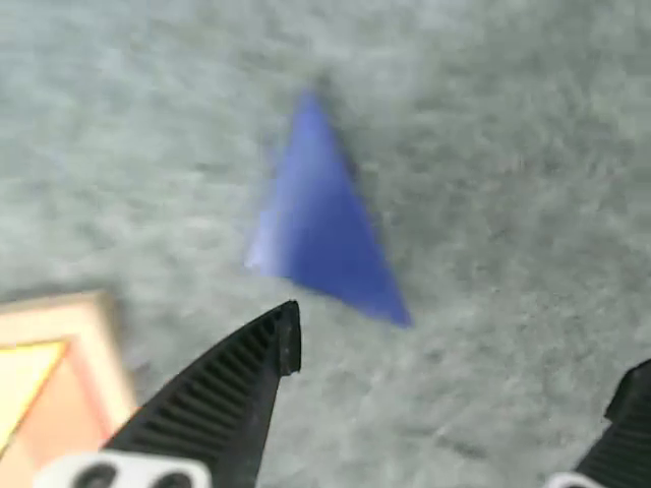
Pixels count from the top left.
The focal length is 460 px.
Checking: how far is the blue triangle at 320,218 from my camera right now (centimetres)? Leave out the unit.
13.5
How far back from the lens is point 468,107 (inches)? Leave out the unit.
4.9
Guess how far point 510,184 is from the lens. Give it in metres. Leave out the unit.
0.130
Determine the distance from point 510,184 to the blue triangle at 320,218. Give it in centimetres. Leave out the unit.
5.4
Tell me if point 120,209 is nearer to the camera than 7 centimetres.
no
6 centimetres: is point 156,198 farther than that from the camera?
yes
